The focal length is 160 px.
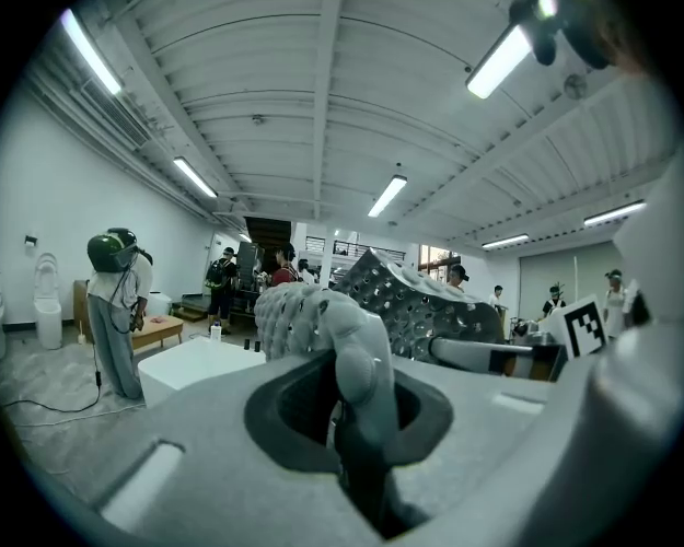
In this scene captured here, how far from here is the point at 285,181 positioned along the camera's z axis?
274.9 cm

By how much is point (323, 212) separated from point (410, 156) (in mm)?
2491

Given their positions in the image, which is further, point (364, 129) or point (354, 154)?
point (354, 154)

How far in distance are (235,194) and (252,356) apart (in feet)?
10.411

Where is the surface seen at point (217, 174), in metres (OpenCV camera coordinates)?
(-2.156, -1.697, 2.181)

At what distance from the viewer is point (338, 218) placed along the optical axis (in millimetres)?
4072

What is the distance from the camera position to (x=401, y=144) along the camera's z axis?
1.710 m

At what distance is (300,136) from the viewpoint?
1717mm

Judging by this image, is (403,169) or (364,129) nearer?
(364,129)

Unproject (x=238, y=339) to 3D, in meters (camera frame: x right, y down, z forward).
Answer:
(-1.959, 1.261, 2.715)

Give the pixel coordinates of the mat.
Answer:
(196,360)

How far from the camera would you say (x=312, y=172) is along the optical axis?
2.469 m

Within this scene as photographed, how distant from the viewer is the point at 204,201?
328.4cm

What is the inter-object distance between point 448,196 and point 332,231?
2671 millimetres

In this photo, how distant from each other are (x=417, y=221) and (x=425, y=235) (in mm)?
935

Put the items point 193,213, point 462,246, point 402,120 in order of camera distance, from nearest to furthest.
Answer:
point 402,120 < point 193,213 < point 462,246

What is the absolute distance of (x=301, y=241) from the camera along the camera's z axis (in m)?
4.412

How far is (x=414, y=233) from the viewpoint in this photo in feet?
14.062
